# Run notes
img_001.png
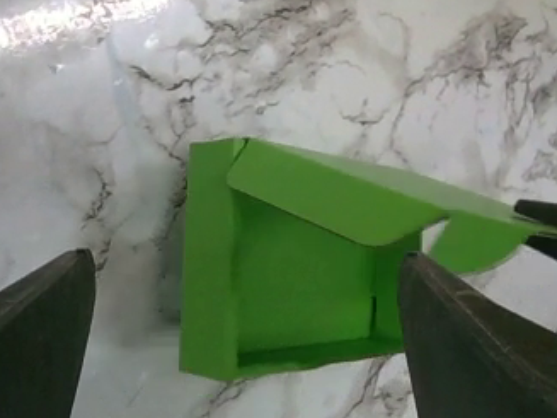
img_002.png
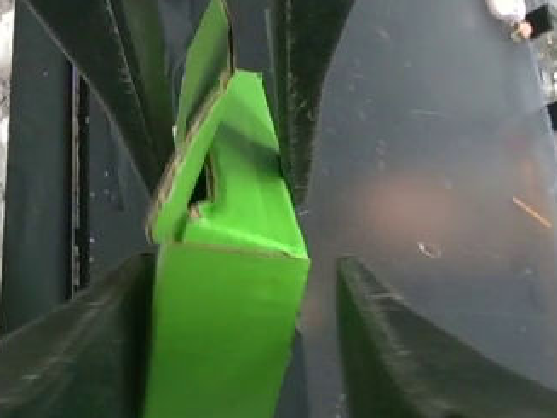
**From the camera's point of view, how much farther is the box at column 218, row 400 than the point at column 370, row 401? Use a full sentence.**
In this image, the box at column 218, row 400 is behind the point at column 370, row 401 by roughly 2.8 cm.

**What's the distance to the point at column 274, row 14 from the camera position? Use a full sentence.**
The picture puts the point at column 274, row 14 at a depth of 11.5 cm.

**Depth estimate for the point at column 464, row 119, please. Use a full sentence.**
Measured from the camera, the point at column 464, row 119 is 56.1 cm away.

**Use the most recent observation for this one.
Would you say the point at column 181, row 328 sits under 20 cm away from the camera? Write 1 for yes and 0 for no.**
1

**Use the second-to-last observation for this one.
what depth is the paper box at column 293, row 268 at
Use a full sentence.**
The depth of the paper box at column 293, row 268 is 28.0 cm.

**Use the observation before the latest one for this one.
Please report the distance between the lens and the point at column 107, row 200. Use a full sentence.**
From the lens, the point at column 107, row 200 is about 24.0 cm away.

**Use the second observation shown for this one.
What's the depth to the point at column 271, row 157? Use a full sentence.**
From the lens, the point at column 271, row 157 is about 14.6 cm away.

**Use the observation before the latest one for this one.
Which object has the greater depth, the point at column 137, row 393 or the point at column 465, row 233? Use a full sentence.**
Of the point at column 137, row 393 and the point at column 465, row 233, the more remote from the camera is the point at column 137, row 393.

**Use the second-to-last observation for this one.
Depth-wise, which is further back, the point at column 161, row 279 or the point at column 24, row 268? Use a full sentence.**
When the point at column 161, row 279 and the point at column 24, row 268 are compared by camera distance, the farther is the point at column 161, row 279.

